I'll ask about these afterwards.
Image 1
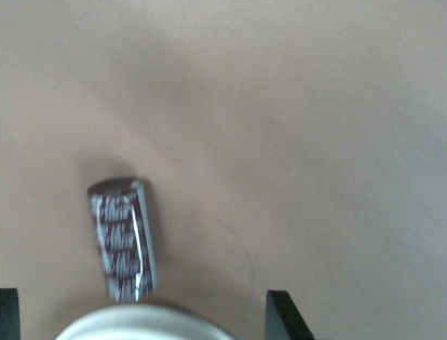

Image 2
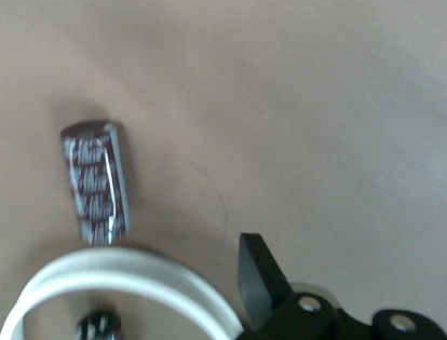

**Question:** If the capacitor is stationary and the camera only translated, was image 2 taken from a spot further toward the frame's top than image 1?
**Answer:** No

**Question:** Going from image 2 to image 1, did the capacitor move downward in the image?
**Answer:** Yes

